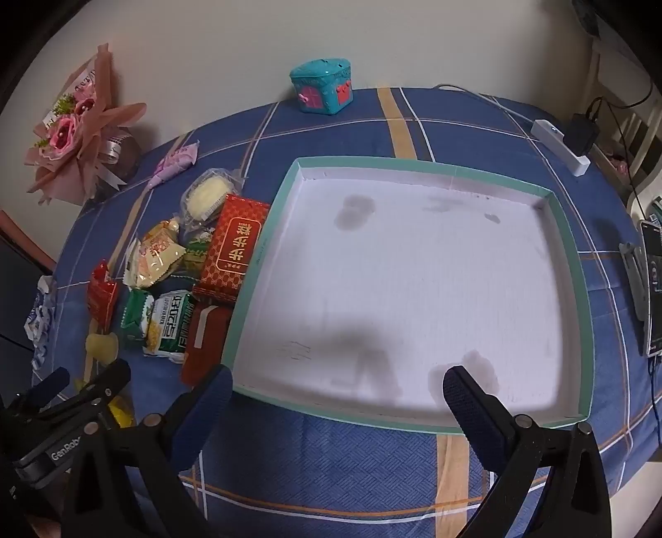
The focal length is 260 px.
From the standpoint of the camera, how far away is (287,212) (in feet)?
0.816

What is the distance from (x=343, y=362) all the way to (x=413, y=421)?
0.070 metres

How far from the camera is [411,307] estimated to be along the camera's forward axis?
0.198 metres

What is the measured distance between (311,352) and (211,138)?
0.440 m

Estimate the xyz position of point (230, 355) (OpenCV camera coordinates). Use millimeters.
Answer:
(-80, 50, 180)

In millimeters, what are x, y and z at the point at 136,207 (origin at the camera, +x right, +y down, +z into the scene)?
(-356, -150, 337)

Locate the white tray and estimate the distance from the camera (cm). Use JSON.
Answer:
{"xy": [414, 290], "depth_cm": 20.3}

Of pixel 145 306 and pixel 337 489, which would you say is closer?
pixel 337 489

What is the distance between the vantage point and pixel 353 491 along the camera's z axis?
14.6 centimetres

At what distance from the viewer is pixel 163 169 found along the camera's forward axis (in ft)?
1.039

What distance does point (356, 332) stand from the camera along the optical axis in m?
0.197

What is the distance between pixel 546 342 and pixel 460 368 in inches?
6.01

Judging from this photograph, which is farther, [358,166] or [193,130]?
[193,130]

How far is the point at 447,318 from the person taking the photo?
18.9 centimetres

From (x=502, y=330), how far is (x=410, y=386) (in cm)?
9.1

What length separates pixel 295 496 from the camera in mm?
148

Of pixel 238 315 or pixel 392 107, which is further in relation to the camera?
pixel 392 107

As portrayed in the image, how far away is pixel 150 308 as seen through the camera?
0.201 metres
